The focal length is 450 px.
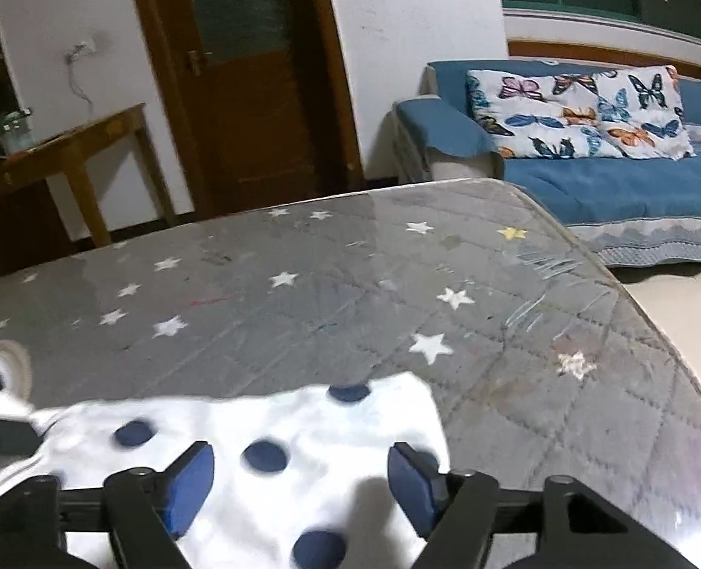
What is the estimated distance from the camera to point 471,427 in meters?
0.207

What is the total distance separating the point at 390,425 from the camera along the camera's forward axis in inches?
7.23

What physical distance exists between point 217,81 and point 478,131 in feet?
4.717

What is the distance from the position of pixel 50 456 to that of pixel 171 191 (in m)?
2.212

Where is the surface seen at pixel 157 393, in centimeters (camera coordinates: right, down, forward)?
(-12.3, 6.9, 26.5)

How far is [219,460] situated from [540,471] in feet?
0.462

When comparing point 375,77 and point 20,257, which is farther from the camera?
point 20,257

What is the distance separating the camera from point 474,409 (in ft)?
0.712

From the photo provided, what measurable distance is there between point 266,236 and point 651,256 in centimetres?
147.6

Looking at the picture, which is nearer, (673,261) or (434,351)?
(434,351)

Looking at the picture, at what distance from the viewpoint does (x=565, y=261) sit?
1.081ft

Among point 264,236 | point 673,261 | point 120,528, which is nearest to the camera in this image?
point 120,528

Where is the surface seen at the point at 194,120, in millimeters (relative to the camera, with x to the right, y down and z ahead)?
(-752, -847, 2070)

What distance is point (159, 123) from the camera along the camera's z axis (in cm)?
197.8

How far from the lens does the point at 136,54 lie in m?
1.782

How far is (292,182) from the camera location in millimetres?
2380

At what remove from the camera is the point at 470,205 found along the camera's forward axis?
1.442 ft
